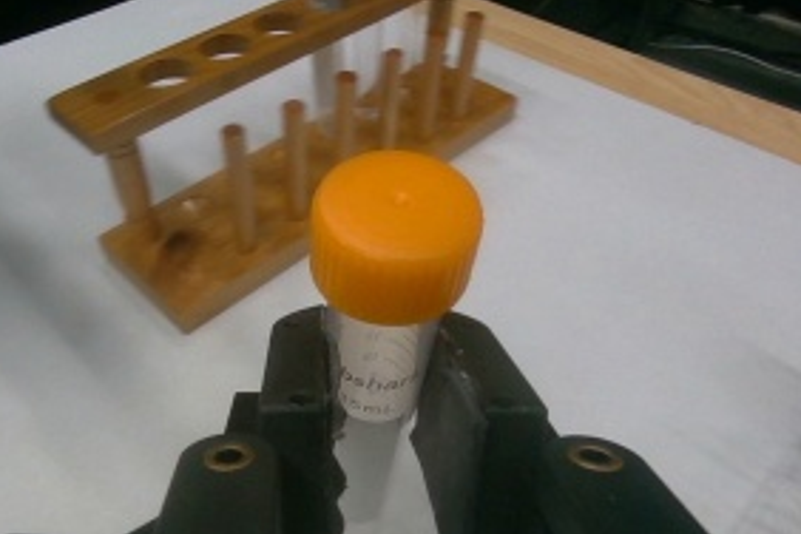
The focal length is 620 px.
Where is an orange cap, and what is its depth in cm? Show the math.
Location: (396, 208)
Endpoints: (396, 151), (396, 325)
Size in pixels = 325 - 151 = 174 px
Physical size ≈ 1.8 cm
Depth = focal length · physical size / size in pixels = 620 · 1.8 / 174 = 6.4 cm
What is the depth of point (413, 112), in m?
0.339
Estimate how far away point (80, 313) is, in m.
0.275
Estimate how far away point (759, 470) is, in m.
0.218
